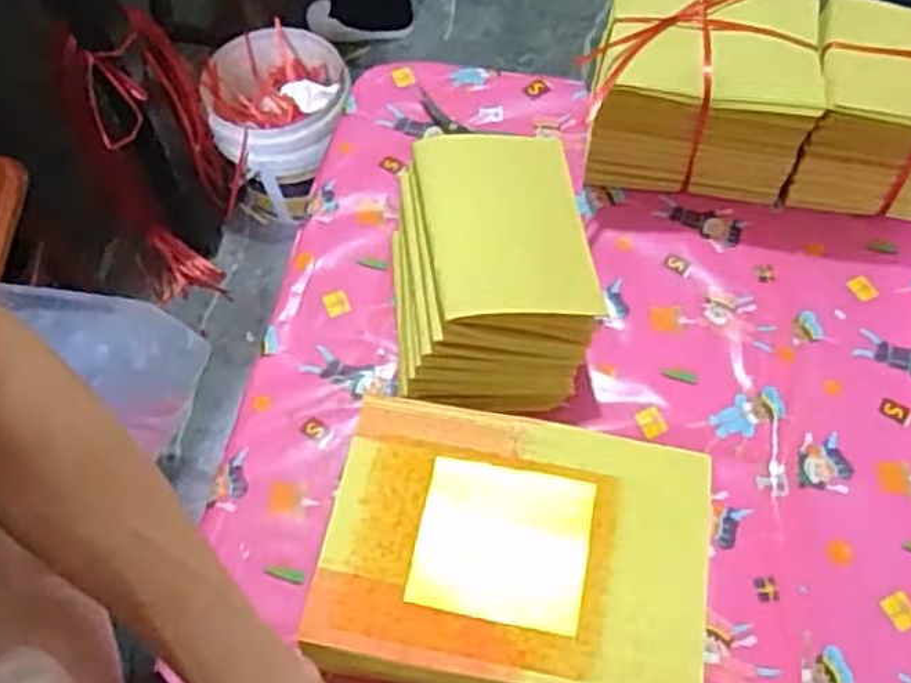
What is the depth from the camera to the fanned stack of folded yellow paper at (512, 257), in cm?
62.8
